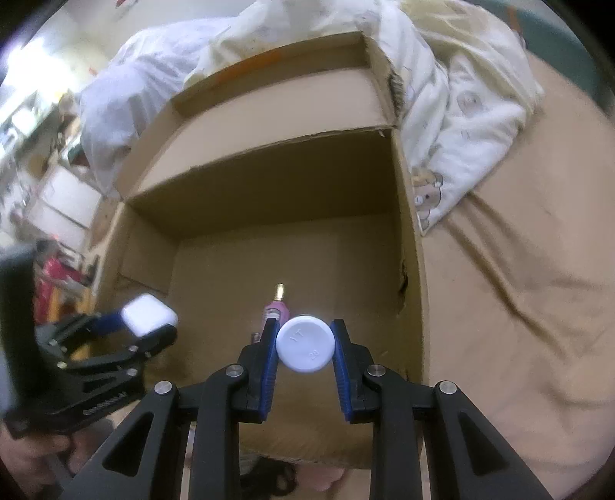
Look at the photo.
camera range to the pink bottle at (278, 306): 20.1cm
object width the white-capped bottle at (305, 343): 2.5cm
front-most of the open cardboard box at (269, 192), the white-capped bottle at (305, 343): the white-capped bottle
